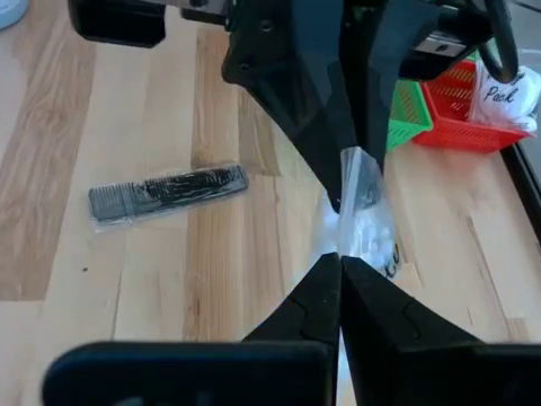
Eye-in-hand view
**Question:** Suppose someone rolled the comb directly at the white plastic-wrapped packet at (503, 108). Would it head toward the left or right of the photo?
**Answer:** right

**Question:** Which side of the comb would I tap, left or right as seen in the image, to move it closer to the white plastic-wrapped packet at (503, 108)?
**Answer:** left

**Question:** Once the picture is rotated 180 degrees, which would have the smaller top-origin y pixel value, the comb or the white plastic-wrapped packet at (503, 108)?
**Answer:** the comb

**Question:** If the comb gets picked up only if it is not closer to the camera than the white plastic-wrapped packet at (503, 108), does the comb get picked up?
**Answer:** no

